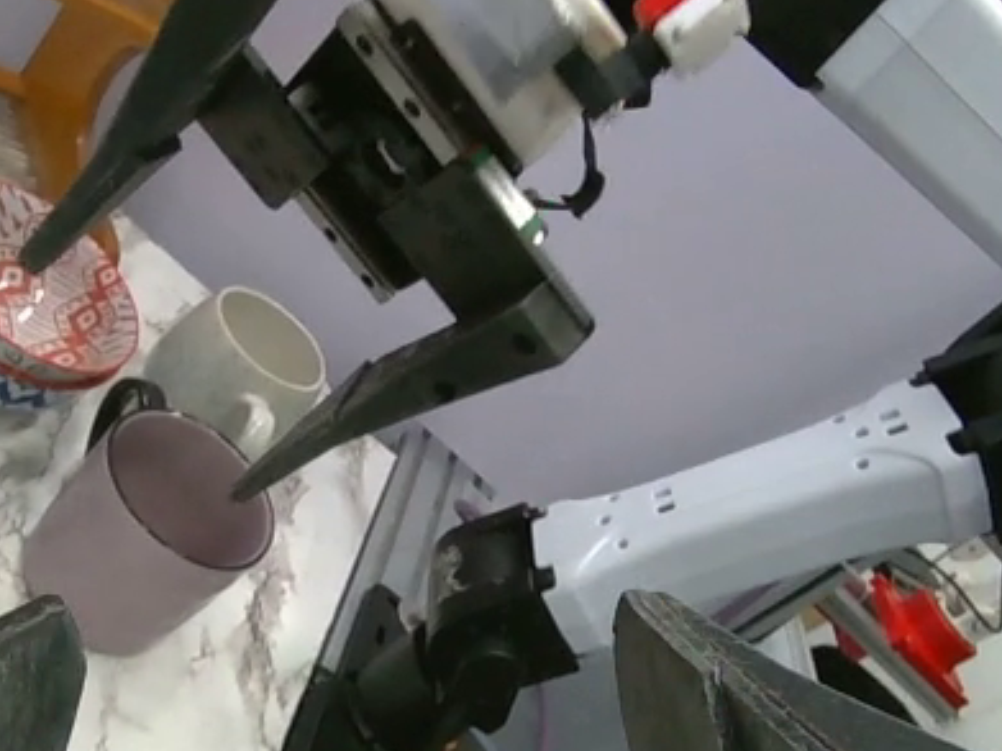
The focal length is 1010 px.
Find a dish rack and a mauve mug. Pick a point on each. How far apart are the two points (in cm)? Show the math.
Dish rack: at (103, 3), depth ≈ 52.4 cm
Mauve mug: at (142, 539), depth ≈ 41.8 cm
Difference in the image plane ≈ 28.0 cm
Depth difference = 52.4 − 41.8 = 10.6 cm
Straight-line distance = √(difference in the image plane² + depth difference²) = √(28.0² + 10.6²) = 29.9 cm
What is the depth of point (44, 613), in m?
0.14
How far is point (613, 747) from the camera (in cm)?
73.4
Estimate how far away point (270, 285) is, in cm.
75.5
